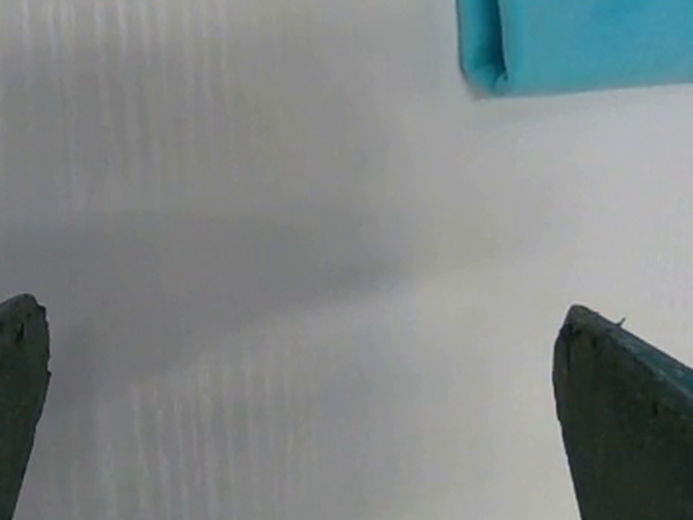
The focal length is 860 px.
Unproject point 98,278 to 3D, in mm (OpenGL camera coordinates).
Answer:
(-55, -4, -187)

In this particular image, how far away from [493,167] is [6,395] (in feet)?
0.485

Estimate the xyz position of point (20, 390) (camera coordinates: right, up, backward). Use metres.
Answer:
(-0.052, -0.020, -0.136)

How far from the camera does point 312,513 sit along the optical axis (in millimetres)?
224

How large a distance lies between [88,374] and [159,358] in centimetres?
1.6

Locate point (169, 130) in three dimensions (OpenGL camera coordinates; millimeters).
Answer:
(-40, 29, -190)

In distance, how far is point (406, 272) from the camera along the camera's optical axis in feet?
0.745

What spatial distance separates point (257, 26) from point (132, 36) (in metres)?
0.030

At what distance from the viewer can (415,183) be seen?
0.735 feet

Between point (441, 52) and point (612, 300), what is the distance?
0.098 meters

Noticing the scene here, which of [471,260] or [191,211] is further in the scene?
[471,260]

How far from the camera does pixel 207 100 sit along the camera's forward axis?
0.193 m

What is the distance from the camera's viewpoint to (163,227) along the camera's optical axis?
0.193 m

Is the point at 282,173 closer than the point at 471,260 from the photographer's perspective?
Yes

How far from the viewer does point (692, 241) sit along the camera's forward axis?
280 mm

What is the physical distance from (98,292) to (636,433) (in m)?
0.121

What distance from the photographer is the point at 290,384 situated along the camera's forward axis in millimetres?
215

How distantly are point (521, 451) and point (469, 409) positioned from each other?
2.5 cm

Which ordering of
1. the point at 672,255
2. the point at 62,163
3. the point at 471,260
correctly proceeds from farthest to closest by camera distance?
1. the point at 672,255
2. the point at 471,260
3. the point at 62,163

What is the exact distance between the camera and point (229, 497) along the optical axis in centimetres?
21.2

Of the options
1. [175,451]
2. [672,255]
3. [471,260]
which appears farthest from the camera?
[672,255]

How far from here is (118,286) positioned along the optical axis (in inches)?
7.47

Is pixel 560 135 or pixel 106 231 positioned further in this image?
pixel 560 135
